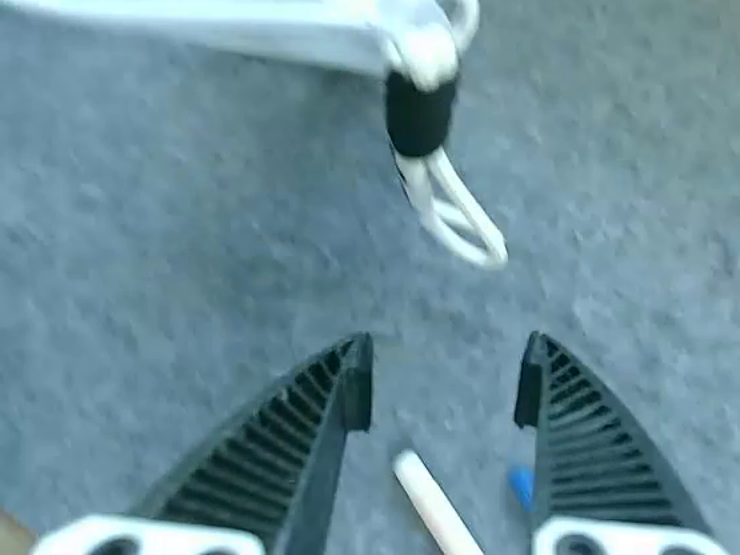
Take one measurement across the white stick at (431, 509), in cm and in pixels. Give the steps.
True size ≈ 1.3 cm
Edge pixels: (420, 517), (448, 499)
Size in pixels = √((448 - 420)² + (517 - 499)²) = 33 px
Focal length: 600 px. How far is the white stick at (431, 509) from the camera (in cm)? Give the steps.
Depth = focal length × true size / size in pixels = 600 × 1.3 / 33 = 23.6 cm
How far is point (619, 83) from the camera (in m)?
0.305
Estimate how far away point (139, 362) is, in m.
0.262
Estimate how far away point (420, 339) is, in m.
0.261
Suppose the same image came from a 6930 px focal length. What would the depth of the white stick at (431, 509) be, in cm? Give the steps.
Depth = focal length × true size / size in pixels = 6930 × 1.3 / 33 = 273.0 cm
